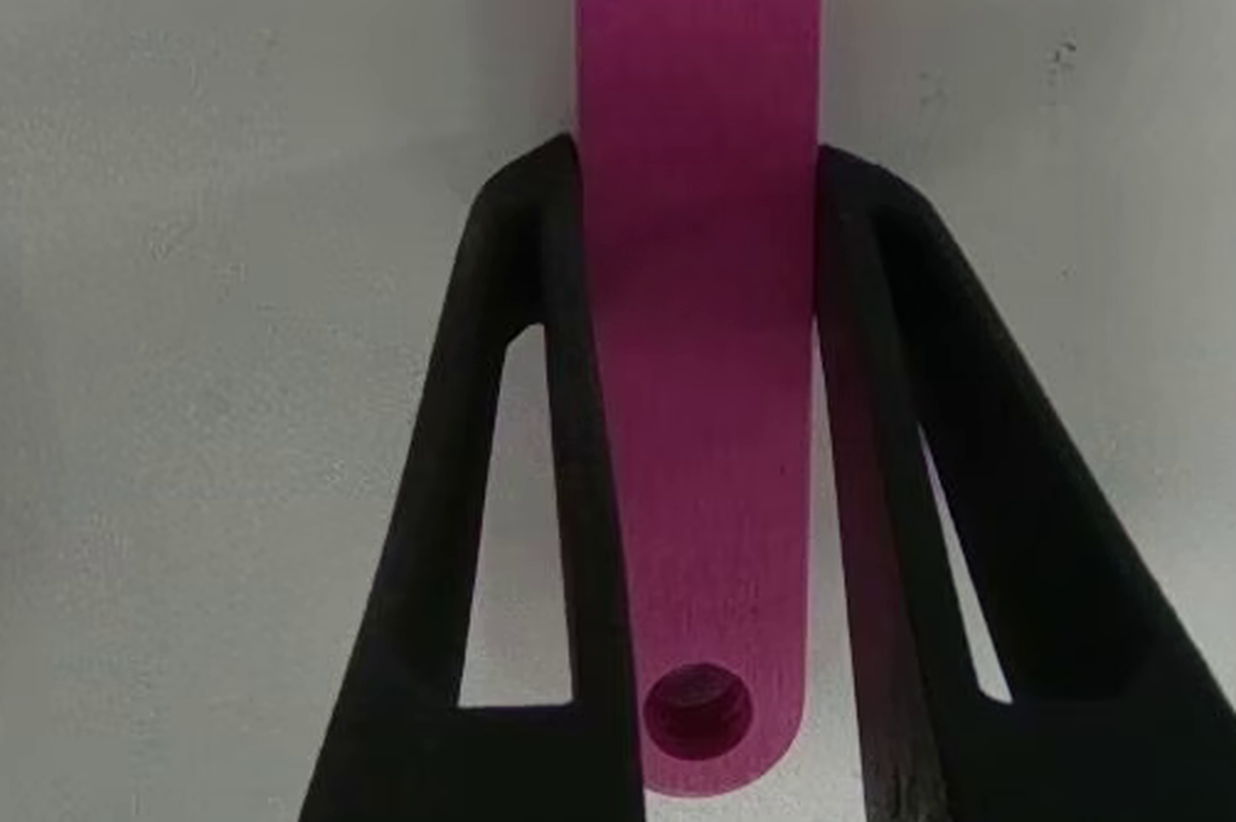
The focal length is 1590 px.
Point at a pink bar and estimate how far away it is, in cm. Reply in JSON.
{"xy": [702, 15], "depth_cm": 10.8}
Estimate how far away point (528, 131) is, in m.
0.12
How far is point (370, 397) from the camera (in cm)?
12.9
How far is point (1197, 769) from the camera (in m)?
0.08
